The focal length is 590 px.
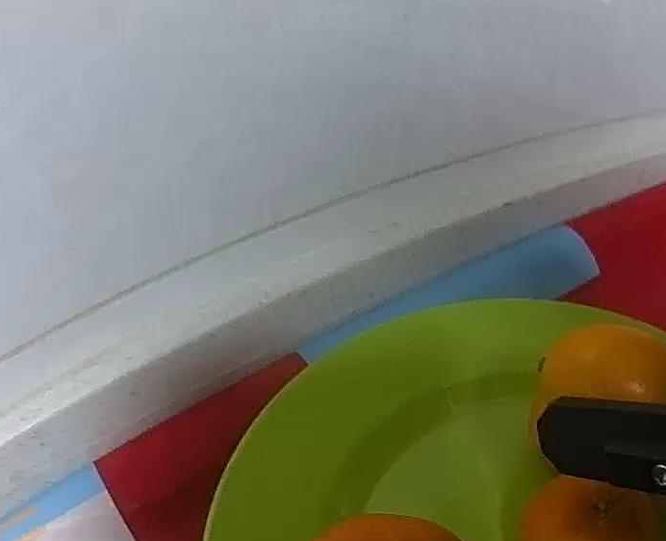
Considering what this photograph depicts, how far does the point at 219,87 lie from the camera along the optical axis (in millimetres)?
178

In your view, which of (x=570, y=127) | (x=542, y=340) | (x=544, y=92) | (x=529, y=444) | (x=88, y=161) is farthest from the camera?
(x=570, y=127)

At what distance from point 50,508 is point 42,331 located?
0.196 ft

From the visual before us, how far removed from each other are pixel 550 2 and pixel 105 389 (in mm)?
236

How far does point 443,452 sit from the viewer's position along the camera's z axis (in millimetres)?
190

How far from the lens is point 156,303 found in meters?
0.197

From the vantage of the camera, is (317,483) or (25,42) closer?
(25,42)

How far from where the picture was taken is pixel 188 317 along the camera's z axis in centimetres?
20.1

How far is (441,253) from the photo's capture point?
0.248 meters

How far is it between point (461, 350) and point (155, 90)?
0.142 metres

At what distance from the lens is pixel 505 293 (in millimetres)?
250

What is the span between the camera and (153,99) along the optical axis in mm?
167

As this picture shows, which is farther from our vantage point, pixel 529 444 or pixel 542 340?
pixel 542 340

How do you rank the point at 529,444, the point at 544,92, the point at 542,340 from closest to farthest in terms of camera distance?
1. the point at 529,444
2. the point at 542,340
3. the point at 544,92

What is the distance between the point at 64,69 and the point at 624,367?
0.165 m

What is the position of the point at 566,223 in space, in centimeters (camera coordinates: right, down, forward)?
(11.6, -2.8, 28.5)

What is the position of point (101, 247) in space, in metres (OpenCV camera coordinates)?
(-0.073, -0.010, 0.179)

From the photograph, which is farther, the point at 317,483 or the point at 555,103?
the point at 555,103

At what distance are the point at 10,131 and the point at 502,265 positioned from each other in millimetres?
204

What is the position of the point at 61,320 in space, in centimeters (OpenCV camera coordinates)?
(-8.9, 1.2, 18.0)

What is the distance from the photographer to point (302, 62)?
0.189 m

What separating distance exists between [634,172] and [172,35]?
260 mm

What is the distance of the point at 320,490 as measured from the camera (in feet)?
0.572
